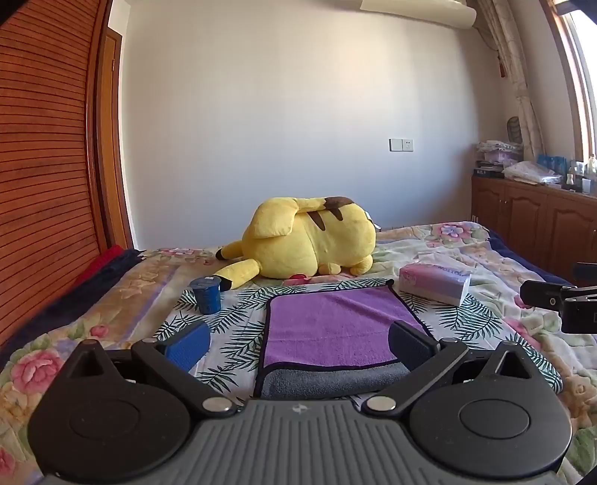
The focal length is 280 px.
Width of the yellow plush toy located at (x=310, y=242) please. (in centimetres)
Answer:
Probably around 21.0 centimetres.
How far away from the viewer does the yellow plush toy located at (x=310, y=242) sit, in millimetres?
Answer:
735 millimetres.
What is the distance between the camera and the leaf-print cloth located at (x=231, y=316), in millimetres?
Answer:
527 millimetres from the camera.
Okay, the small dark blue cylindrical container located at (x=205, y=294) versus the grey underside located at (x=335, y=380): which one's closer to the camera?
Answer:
Going with the grey underside.
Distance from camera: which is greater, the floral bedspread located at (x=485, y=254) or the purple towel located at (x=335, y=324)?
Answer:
The floral bedspread is more distant.
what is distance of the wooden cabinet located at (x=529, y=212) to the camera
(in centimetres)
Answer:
It's 111.9 centimetres away.
